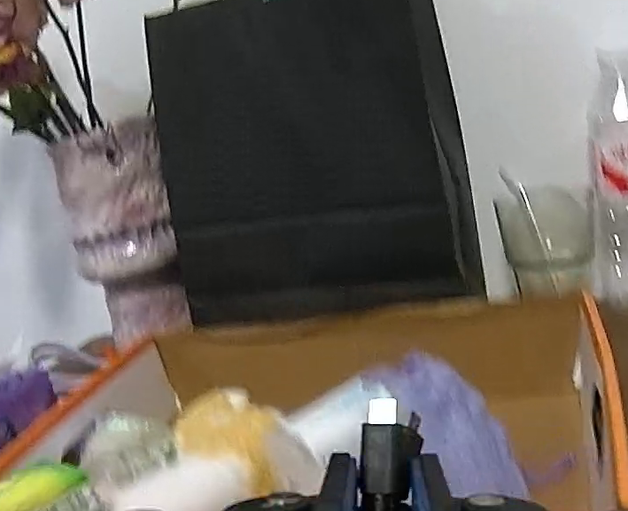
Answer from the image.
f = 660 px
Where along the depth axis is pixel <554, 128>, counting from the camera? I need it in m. 0.542 m, roughly.
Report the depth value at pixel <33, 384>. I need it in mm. Approximately 471 mm.
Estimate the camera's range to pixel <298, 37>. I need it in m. 0.503 m.
